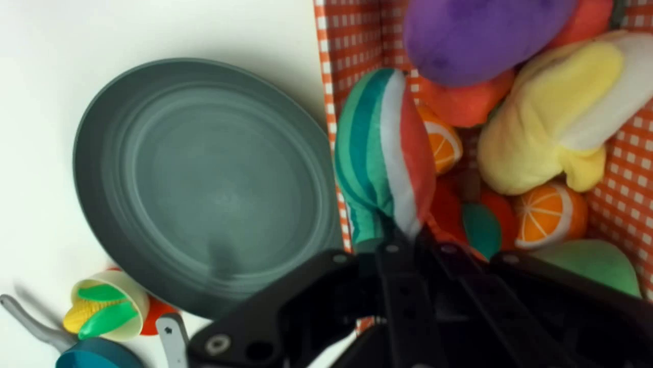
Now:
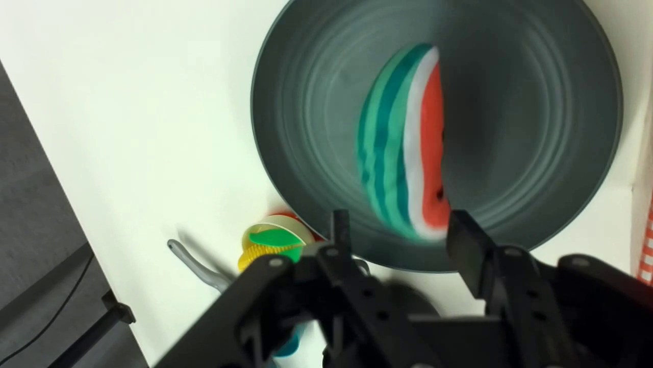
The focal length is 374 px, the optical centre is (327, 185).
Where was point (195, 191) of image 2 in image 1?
[32, 245]
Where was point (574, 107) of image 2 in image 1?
[332, 189]
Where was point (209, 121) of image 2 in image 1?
[46, 179]
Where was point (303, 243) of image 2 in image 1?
[128, 297]
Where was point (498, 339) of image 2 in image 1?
on the gripper
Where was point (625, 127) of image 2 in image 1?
hidden
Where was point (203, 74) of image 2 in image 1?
[39, 137]
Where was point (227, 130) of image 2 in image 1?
[63, 188]
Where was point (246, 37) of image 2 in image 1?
[79, 109]
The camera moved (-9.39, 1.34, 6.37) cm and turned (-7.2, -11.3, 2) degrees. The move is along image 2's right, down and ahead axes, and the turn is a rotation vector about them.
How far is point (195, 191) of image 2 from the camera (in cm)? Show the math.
Same point in image 1: (32, 245)
Lens distortion: small
With the camera's turn undone = (32, 245) rotated by (7.2, 11.3, -2) degrees = (141, 201)
Shift in x = 141 - 195 = -54 px
Pixels from centre = 141 - 327 = -186 px
Depth = (focal length * move right - pixels from centre * move ahead) / shift = (374 * (-9.39) - (-186) * 6.37) / (-54) = (-3511.86 - (-1184.82)) / (-54) = -2327.04 / (-54) = 43.1 cm
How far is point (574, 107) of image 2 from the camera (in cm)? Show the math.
Same point in image 1: (332, 189)
Lens distortion: small
With the camera's turn undone = (332, 189) rotated by (7.2, 11.3, -2) degrees = (407, 140)
Shift in x = 407 - 574 = -167 px
Pixels from centre = 407 - 327 = 80 px
Depth = (focal length * move right - pixels from centre * move ahead) / shift = (374 * (-9.39) - 80 * 6.37) / (-167) = (-3511.86 - 509.6) / (-167) = -4021.46 / (-167) = 24.1 cm
